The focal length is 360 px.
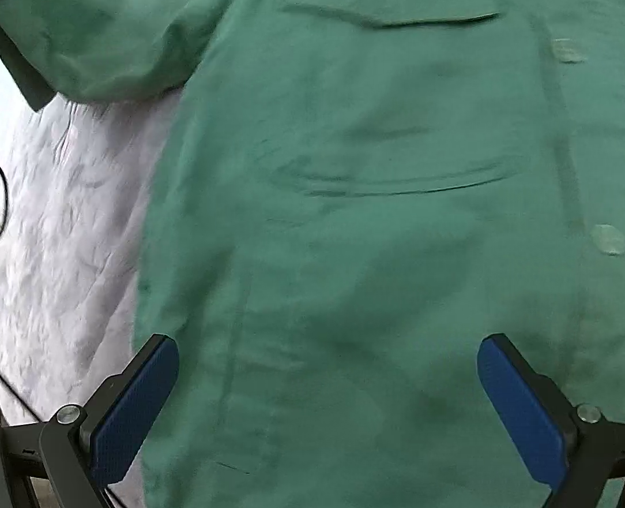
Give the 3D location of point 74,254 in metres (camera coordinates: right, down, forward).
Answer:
(-0.216, 0.003, 0.269)

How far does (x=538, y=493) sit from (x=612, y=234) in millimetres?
129

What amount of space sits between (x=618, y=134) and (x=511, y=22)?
0.090 metres

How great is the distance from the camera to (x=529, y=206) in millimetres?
137

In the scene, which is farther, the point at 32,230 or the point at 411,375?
the point at 32,230

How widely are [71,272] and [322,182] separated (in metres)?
0.250

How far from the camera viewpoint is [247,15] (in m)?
0.192

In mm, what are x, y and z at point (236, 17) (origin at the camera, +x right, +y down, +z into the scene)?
(-53, -157, 195)

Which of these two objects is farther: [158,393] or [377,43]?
[377,43]

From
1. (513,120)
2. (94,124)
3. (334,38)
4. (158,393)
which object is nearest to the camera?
(158,393)

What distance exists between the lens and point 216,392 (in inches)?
7.16

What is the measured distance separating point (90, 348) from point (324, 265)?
0.727ft

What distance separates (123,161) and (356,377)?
24.1cm

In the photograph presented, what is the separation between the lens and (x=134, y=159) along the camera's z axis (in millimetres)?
250

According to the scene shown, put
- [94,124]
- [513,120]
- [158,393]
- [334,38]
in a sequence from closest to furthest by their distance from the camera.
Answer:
[158,393]
[513,120]
[334,38]
[94,124]

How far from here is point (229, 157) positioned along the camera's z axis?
18.8 centimetres

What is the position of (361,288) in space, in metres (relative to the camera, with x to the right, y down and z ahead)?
(0.022, 0.016, 0.161)

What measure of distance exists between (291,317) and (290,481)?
92mm

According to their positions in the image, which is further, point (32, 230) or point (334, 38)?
point (32, 230)

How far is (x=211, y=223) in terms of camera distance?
0.187 meters

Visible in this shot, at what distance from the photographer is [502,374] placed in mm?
97

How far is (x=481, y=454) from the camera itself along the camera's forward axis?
131mm

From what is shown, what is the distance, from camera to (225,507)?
16.8 cm
